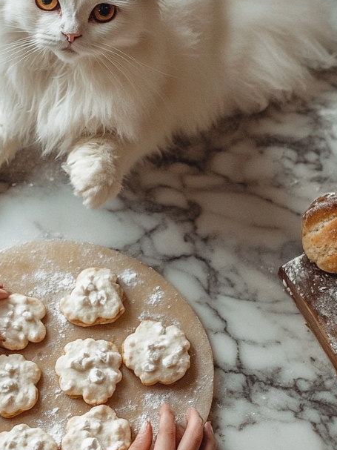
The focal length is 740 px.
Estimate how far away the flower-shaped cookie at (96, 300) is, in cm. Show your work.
Edge pixels: (59, 308), (124, 308)
Real size: about 8.0 cm
Size in pixels = 124 - 59 = 65 px
Distance from the camera = focal length * real size / size in pixels = 740 * 8.0 / 65 = 91.1 cm
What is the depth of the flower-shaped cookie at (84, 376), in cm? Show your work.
Edge pixels: (55, 373), (121, 373)
Real size: about 7.9 cm
Size in pixels = 121 - 55 = 66 px
Distance from the camera = focal length * real size / size in pixels = 740 * 7.9 / 66 = 88.6 cm
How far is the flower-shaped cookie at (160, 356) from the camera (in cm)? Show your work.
Edge pixels: (122, 352), (188, 352)
Real size: about 8.0 cm
Size in pixels = 188 - 122 = 66 px
Distance from the camera = focal length * real size / size in pixels = 740 * 8.0 / 66 = 89.7 cm
